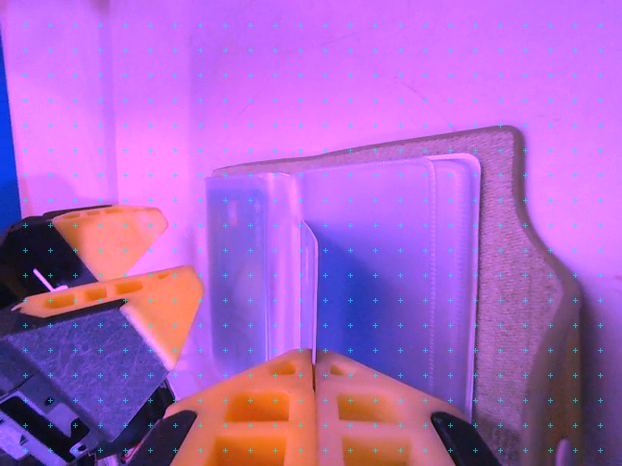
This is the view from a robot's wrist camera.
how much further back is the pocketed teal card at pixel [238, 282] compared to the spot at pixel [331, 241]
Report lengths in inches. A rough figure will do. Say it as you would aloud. two inches
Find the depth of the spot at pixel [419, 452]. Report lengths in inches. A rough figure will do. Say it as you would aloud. two inches
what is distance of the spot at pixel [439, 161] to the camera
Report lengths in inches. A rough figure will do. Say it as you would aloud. four inches
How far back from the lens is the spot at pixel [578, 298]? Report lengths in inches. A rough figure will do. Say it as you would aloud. three inches
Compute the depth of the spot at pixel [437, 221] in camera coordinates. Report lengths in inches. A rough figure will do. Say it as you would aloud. four inches
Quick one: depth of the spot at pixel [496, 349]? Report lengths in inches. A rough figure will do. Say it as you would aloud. three inches
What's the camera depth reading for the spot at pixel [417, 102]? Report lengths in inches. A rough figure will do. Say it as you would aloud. four inches
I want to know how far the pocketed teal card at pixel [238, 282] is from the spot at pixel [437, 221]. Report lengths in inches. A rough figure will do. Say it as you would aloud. four inches
